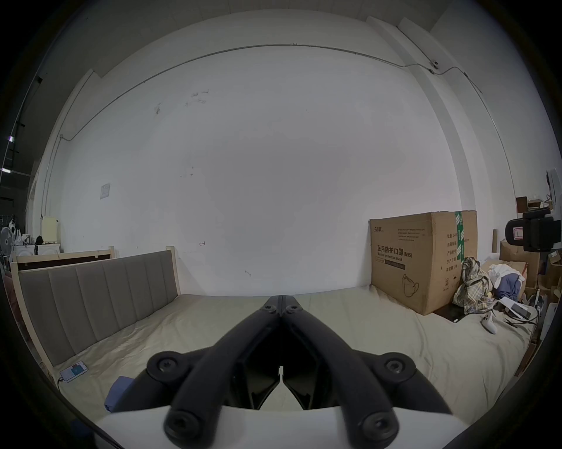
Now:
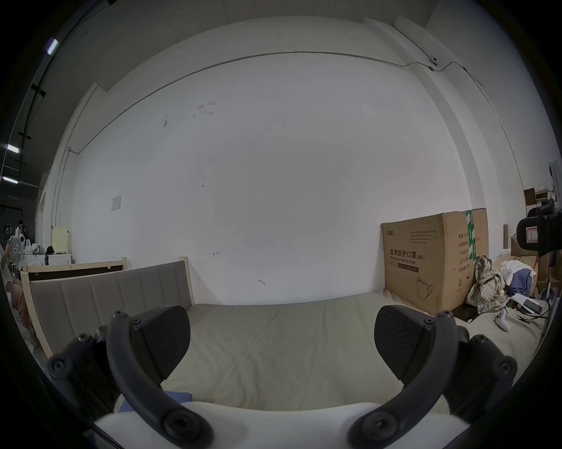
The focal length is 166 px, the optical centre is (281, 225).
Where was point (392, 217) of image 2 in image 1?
[380, 214]
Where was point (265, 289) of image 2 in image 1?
[251, 281]
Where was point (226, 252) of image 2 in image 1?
[213, 242]
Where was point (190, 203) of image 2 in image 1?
[178, 191]
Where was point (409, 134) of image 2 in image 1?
[403, 133]
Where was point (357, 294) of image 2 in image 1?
[343, 289]
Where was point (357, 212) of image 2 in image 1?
[346, 207]
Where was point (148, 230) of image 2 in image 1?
[136, 219]
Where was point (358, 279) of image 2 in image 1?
[344, 274]
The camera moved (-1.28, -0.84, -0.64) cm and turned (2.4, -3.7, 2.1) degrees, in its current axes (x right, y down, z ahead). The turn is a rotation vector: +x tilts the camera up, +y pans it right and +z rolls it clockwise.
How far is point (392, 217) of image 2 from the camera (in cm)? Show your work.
In image 1: (380, 214)
Lens distortion: too large to triangulate
Estimated depth ~ 109.7 cm
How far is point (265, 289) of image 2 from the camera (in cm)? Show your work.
In image 1: (251, 281)
Lens distortion: small
With the camera's turn undone = (251, 281) rotated by (-2.4, 3.7, -2.1) degrees = (264, 289)
Disparity in x = 264 - 265 = -1 px, too small to triangulate
Estimated depth ~ 113.1 cm
